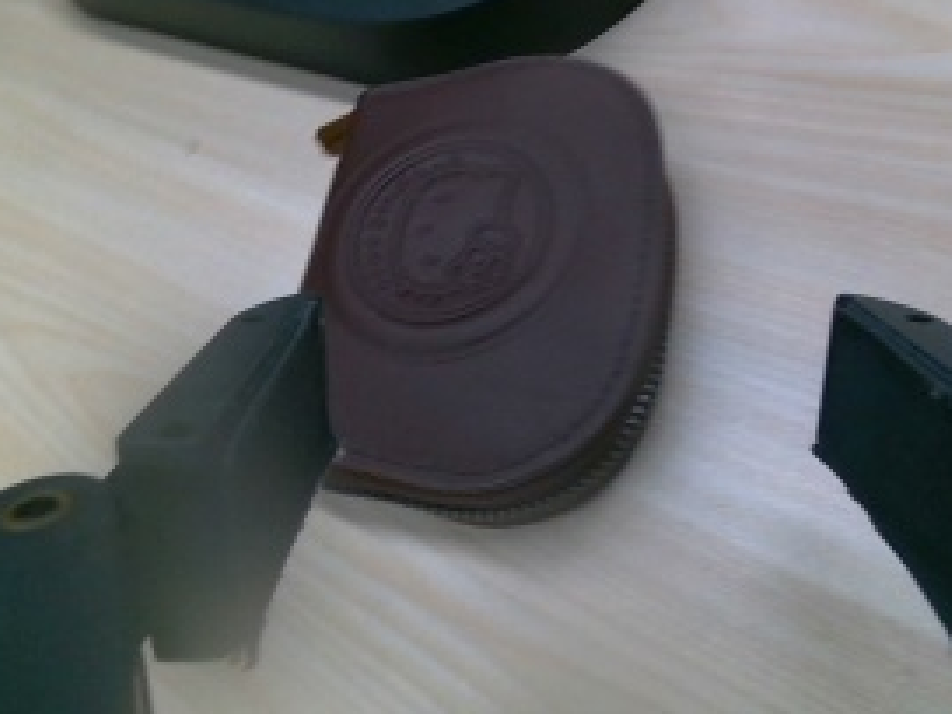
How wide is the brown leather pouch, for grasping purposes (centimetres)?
The brown leather pouch is approximately 8.0 centimeters in width.
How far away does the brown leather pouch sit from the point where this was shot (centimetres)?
Seen from the camera, the brown leather pouch lies at a depth of 16.1 centimeters.
